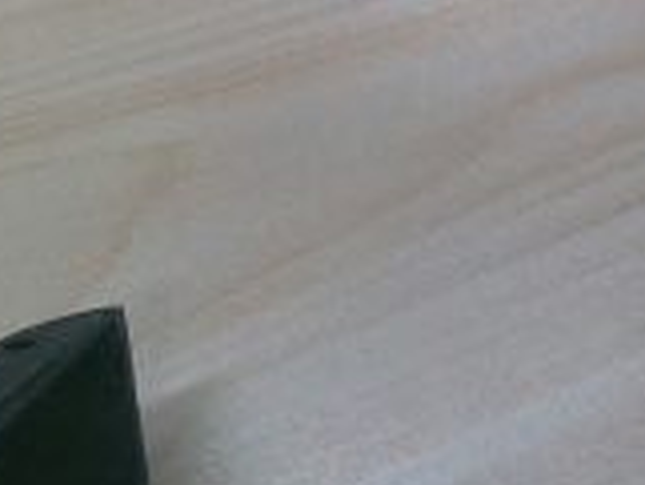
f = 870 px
If you stretched a string from pixel (578,414) straight to pixel (378,10), how long would it be (m)? Format: JSON -> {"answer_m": 0.072}
How far into the scene is pixel (86,170), counting from the camera (m)? Format: JSON -> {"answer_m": 0.133}
What's the z-distance of pixel (362,194) from the camera (m)? Format: JSON -> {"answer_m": 0.125}
